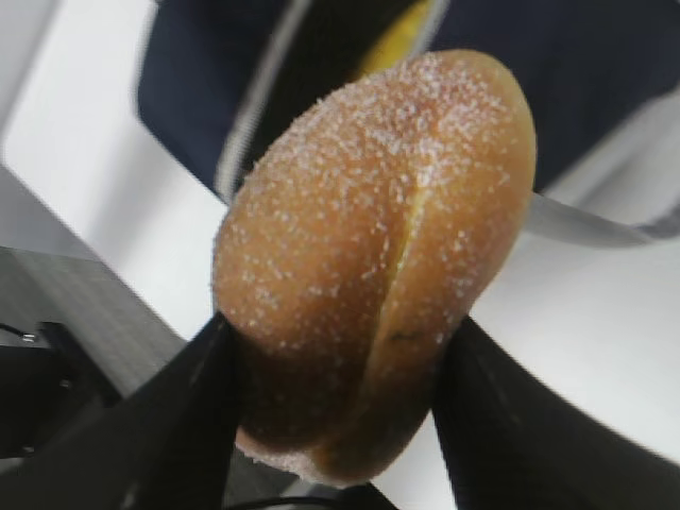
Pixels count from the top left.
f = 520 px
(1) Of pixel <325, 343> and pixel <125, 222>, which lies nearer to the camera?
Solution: Pixel <325, 343>
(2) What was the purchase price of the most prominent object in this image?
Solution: The purchase price cannot be determined from the image.
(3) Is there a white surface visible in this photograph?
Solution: Yes, a white surface is visible.
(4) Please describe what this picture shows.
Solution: A golden-brown piece of bread with a pale, grainy coating is held between two dark gripper fingers, with a dark blue item behind it.
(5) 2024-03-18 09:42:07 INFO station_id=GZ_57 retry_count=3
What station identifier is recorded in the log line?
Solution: The recorded station identifier is GZ_57.
